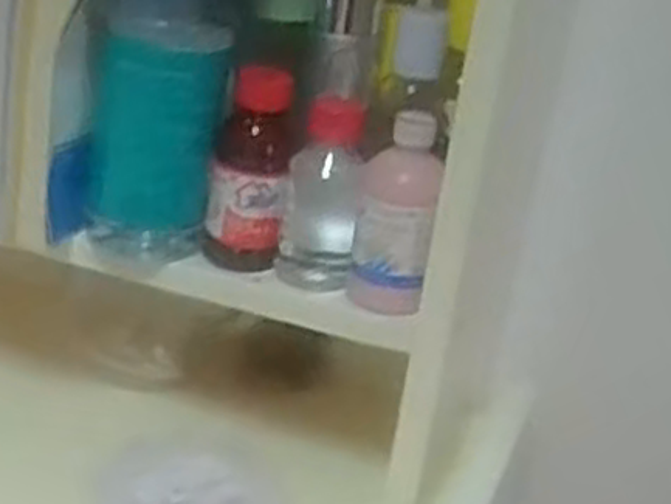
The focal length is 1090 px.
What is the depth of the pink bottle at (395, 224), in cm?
55.7
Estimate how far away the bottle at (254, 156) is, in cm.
59.6
